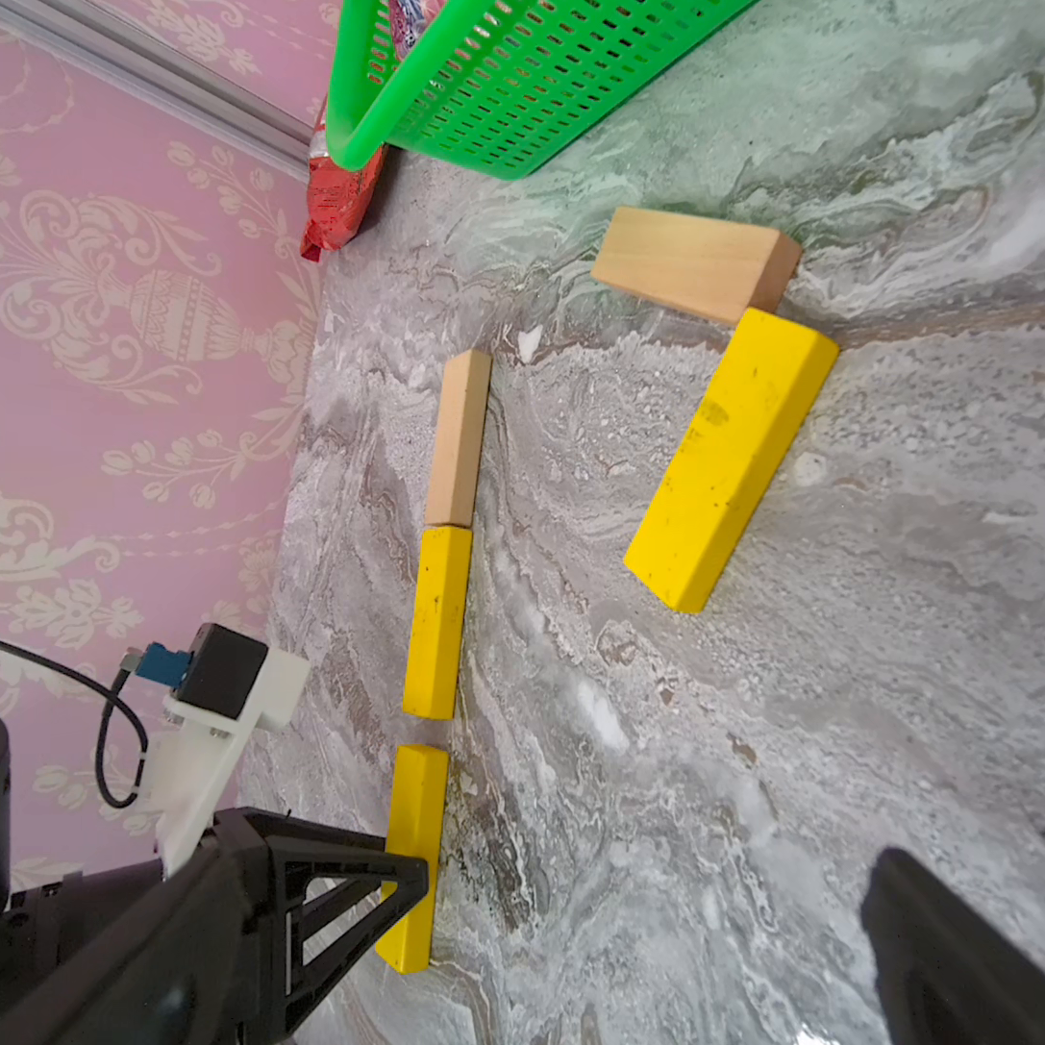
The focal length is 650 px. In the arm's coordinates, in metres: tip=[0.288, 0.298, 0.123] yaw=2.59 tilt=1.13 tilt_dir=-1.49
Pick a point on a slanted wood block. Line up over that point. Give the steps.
Slanted wood block: pixel (693, 262)
Spot straight below the gripper: (901, 848)
Error right in the image ≈ -0.031 m
Error up in the image ≈ 0.175 m
Image right, in the arm's axes = (cos(yaw), sin(yaw)) = (cos(2.59), sin(2.59)) = (-0.852, 0.524)
Image up, in the arm's axes = (-sin(yaw), cos(yaw)) = (-0.524, -0.852)
Move = error right × image right + error up × image up = -0.031 × (-0.852, 0.524) + 0.175 × (-0.524, -0.852) = (-0.065, -0.165) m
Target = tip + move = (0.288, 0.298) + (-0.065, -0.165) = (0.223, 0.133) m
Length of the move = √((-0.065)² + (-0.165)²) = 0.177 m
Lined up already (within 0.02 m)? 0.177 ≥ 0.02, so no
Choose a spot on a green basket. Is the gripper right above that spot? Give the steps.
Green basket: pixel (521, 73)
Spot straight below the gripper: (901, 848)
Error right in the image ≈ -0.077 m
Error up in the image ≈ 0.273 m
Image right, in the arm's axes = (cos(yaw), sin(yaw)) = (cos(2.59), sin(2.59)) = (-0.852, 0.524)
Image up, in the arm's axes = (-sin(yaw), cos(yaw)) = (-0.524, -0.852)
Move = error right × image right + error up × image up = -0.077 × (-0.852, 0.524) + 0.273 × (-0.524, -0.852) = (-0.077, -0.273) m
Target = tip + move = (0.288, 0.298) + (-0.077, -0.273) = (0.211, 0.025) m
Length of the move = √((-0.077)² + (-0.273)²) = 0.284 m
Lined up (within 0.02 m)? 0.284 ≥ 0.02, so no
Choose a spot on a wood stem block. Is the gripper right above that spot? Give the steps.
Wood stem block: pixel (460, 438)
Spot straight below the gripper: (901, 848)
Error right in the image ≈ -0.187 m
Error up in the image ≈ 0.171 m
Image right, in the arm's axes = (cos(yaw), sin(yaw)) = (cos(2.59), sin(2.59)) = (-0.852, 0.524)
Image up, in the arm's axes = (-sin(yaw), cos(yaw)) = (-0.524, -0.852)
Move = error right × image right + error up × image up = -0.187 × (-0.852, 0.524) + 0.171 × (-0.524, -0.852) = (0.070, -0.244) m
Target = tip + move = (0.288, 0.298) + (0.070, -0.244) = (0.358, 0.054) m
Length of the move = √(0.070² + (-0.244)²) = 0.254 m
Lined up (within 0.02 m)? 0.254 ≥ 0.02, so no
